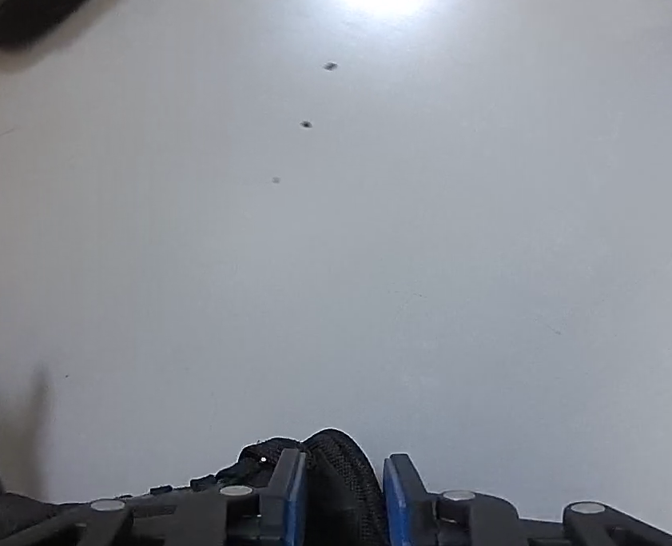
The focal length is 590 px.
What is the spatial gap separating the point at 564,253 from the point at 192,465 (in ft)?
0.58

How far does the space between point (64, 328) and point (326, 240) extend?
146mm

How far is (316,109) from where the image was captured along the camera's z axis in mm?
224

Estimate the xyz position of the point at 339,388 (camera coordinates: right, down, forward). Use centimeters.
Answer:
(0.1, 4.3, 22.0)

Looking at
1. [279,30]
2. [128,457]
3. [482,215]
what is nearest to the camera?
[482,215]

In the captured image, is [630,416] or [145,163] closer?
[630,416]

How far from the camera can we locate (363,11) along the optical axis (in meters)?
0.22

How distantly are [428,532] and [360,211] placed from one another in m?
0.14

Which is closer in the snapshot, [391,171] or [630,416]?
[630,416]

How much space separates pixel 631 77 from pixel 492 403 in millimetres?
126

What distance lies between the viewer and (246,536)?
0.294ft

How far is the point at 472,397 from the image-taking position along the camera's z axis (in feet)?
0.66

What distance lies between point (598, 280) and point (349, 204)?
9.3cm

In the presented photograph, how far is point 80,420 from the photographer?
0.886 feet

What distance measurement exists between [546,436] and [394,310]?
0.232 feet

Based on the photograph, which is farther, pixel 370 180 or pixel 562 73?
pixel 370 180

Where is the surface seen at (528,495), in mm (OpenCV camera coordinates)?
(69, 78, 193)

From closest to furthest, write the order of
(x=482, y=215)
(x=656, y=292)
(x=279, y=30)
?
(x=656, y=292) → (x=482, y=215) → (x=279, y=30)

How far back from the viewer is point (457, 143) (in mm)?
204

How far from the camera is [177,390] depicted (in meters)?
0.25

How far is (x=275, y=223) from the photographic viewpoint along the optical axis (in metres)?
0.23

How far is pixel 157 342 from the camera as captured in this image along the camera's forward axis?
0.823 feet

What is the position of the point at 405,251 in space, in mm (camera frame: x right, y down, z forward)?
(25, -8, 211)
